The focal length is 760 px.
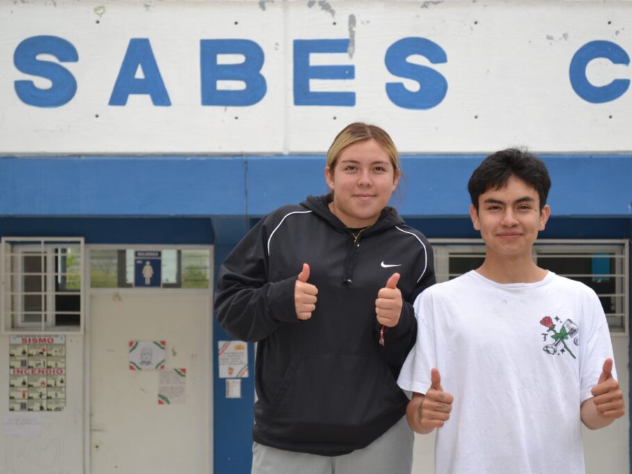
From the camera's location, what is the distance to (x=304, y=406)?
2.50 metres

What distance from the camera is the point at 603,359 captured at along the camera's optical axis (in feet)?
8.07

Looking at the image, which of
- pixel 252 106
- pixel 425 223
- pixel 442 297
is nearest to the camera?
pixel 442 297

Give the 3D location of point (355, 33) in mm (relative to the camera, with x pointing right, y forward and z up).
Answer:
(256, 4924, 1315)

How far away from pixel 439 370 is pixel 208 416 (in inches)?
154

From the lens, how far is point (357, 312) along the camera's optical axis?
8.30 ft

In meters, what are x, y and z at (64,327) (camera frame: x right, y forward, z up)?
(-2.00, 6.09, -0.72)

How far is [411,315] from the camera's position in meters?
2.50

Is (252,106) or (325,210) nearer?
(325,210)

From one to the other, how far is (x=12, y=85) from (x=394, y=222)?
3.35 meters

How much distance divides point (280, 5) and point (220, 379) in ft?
9.39

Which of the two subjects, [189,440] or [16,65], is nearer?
[16,65]

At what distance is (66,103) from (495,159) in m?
3.30

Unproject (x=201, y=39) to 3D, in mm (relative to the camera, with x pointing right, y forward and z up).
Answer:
(-742, 4936, 1275)

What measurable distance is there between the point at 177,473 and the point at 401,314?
165 inches

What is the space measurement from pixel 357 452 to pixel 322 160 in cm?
260

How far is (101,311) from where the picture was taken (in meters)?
6.07

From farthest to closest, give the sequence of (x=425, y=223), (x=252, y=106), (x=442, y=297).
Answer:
(x=425, y=223)
(x=252, y=106)
(x=442, y=297)

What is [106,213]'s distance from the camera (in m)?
4.84

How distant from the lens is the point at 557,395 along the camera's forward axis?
2396 millimetres

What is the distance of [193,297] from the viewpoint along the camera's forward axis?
6071 millimetres

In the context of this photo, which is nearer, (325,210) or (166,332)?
(325,210)

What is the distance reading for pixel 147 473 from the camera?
6043 millimetres
